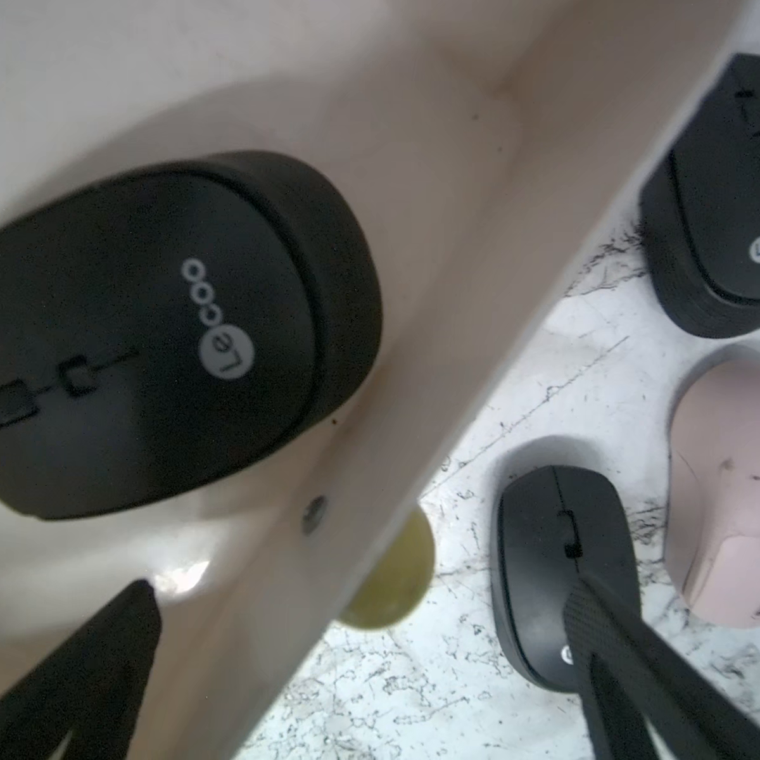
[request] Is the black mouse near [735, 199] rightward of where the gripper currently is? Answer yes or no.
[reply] yes
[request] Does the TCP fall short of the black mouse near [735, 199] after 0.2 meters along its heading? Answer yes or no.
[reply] no
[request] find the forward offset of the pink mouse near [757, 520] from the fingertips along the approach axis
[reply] The remaining forward travel before the fingers are even with the pink mouse near [757, 520] is 0.062 meters.
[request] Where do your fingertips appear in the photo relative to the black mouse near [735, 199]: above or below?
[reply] In the photo, the fingertips are below the black mouse near [735, 199].
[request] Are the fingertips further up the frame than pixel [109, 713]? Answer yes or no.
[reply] Yes.
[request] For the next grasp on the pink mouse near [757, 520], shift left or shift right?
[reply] In this image, the pink mouse near [757, 520] sits on the gripper's right.
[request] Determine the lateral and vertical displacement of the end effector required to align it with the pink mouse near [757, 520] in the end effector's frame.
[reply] The alignment correction needed for the pink mouse near [757, 520] in the gripper's frame is 0.154 meters to the right and 0.034 meters down.
